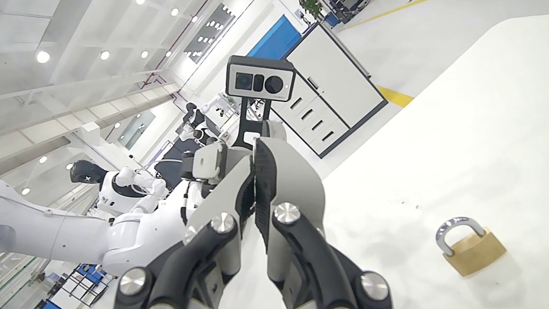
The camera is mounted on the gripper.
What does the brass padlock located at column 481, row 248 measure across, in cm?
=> Looks like 4.2 cm.
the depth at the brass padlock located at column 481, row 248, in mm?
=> 206 mm or so.
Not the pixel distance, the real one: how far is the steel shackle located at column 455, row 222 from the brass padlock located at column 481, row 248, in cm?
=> About 3.0 cm.
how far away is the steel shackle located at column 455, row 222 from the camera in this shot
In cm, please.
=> That's 21.3 cm.
